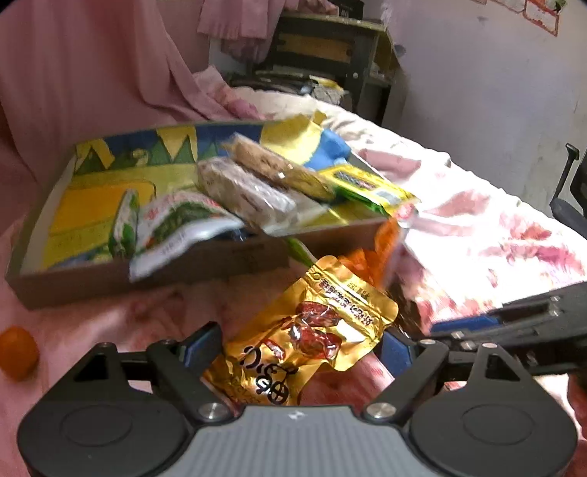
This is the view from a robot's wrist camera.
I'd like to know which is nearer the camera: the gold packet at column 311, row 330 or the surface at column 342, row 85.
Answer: Depth-wise, of the gold packet at column 311, row 330 and the surface at column 342, row 85, the nearer is the gold packet at column 311, row 330.
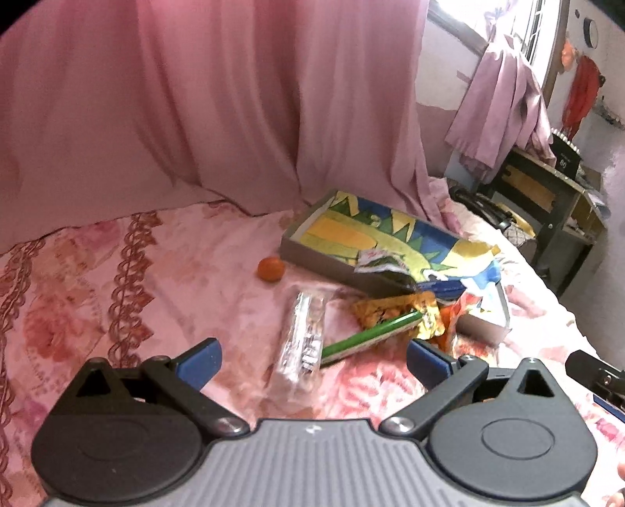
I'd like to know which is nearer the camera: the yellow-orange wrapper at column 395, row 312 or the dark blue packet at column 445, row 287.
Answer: Depth-wise, of the yellow-orange wrapper at column 395, row 312 and the dark blue packet at column 445, row 287, the nearer is the yellow-orange wrapper.
